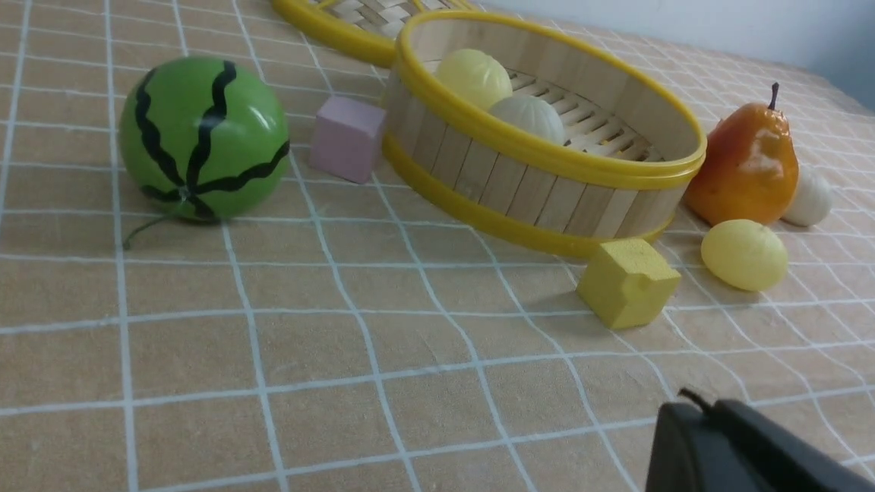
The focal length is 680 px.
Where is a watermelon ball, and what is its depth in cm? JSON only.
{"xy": [203, 118], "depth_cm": 28.6}
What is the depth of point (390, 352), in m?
0.304
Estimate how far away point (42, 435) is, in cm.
22.6
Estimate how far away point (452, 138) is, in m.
0.391
